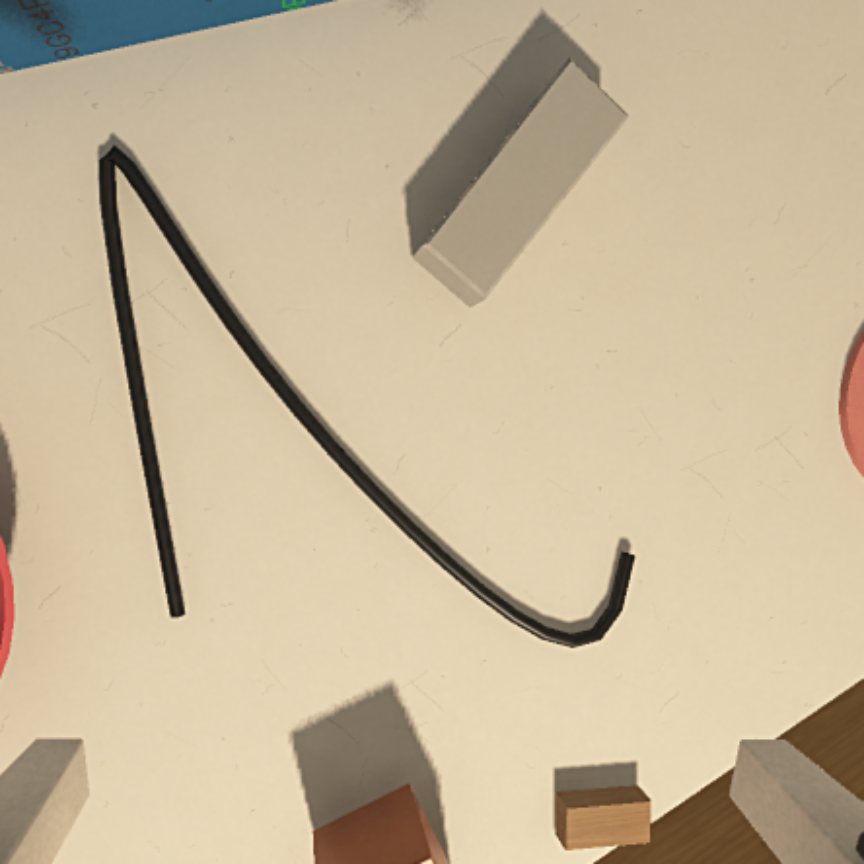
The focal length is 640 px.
[request] Along the gripper's forward direction, how far do the fingertips have left to pixel (283, 734)? Answer in a sentence.
[reply] Counting only the direction the gripper points, pixel (283, 734) is ahead of the jaw tips by 14.3 cm.
[request] What planar move lines the claw up with the block at (602, 818), no forward motion? Answer in a sentence.
[reply] You point straight at the block at (602, 818) after moving 9.5 cm right and 13.9 cm down.
[request] Which way and how far, horizontally and vertically, to line the fingers up with the block at (522, 185)? Answer in a sentence.
[reply] The alignment correction needed for the block at (522, 185) in the gripper's frame is 5.1 cm right and 10.8 cm up.
